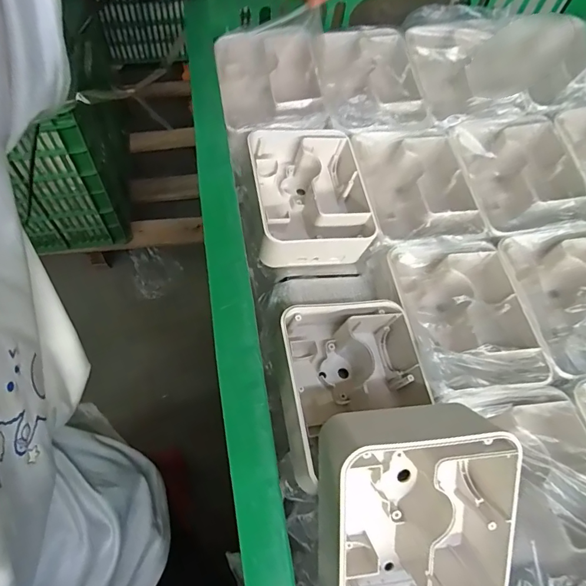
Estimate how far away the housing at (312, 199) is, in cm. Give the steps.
Endpoints: (312, 130), (312, 267)
Actual span ~ 12.7 cm
Span in the image = 267 - 130 = 137 px
Focal length ~ 430 px
Depth = focal length * actual span / span in the image = 430 * 12.7 / 137 = 39.9 cm
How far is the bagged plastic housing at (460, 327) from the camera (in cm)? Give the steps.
Endpoints: (438, 239), (490, 387)
Actual span ~ 12.5 cm
Span in the image = sqrt((490 - 438)**2 + (387 - 239)**2) = 157 px
Depth = focal length * actual span / span in the image = 430 * 12.5 / 157 = 34.2 cm
